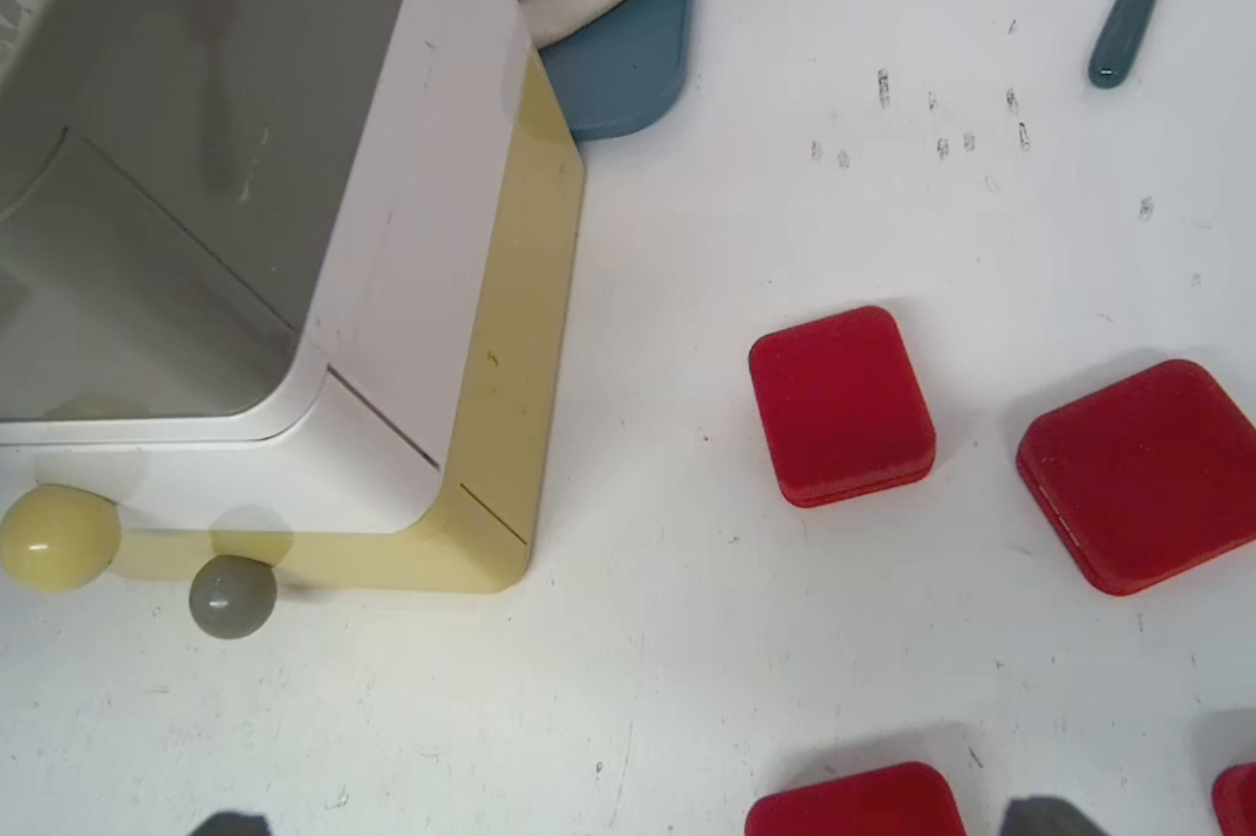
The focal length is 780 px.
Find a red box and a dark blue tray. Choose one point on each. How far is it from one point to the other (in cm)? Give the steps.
Red box: pixel (834, 378), depth ≈ 27.6 cm
Dark blue tray: pixel (615, 67), depth ≈ 39.6 cm
Difference across the image ≈ 16.3 cm
Depth difference = 39.6 - 27.6 = 12.0 cm
Distance = √(difference across the image² + depth difference²) = √(16.3² + 12.0²) = 20.2 cm
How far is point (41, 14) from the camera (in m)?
0.118
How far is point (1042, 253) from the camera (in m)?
0.297
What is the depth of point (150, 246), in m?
0.135
